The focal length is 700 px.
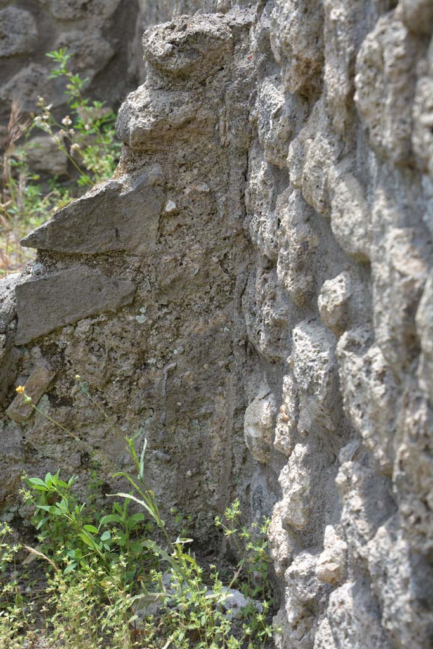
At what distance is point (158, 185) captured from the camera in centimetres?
194

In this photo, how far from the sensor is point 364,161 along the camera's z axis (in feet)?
3.78

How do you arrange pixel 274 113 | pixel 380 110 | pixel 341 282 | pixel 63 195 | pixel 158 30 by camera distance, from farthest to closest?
pixel 63 195
pixel 158 30
pixel 274 113
pixel 341 282
pixel 380 110

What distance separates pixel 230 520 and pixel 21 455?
0.66 metres

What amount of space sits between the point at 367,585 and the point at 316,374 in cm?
39

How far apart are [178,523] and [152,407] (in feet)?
1.19

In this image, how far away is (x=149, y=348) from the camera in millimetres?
2051

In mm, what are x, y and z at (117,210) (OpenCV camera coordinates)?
(-277, -319, 1950)

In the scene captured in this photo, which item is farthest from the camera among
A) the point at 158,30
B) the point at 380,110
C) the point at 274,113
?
the point at 158,30

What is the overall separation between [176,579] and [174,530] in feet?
1.11

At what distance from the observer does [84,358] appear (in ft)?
6.72

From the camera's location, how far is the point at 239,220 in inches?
76.2

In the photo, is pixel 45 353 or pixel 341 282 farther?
pixel 45 353

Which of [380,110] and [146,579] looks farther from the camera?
[146,579]

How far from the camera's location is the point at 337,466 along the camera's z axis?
136 centimetres

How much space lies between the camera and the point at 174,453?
2.10 m

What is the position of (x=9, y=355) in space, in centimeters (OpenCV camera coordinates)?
(-61, 9, 204)

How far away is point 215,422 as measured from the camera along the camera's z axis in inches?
81.8

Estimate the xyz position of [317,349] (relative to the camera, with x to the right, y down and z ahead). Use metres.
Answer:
(0.20, 0.05, 1.37)

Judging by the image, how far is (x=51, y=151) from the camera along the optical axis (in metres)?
4.15

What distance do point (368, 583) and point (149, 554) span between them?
3.35 feet

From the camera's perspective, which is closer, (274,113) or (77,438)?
(274,113)

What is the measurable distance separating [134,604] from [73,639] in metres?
0.20
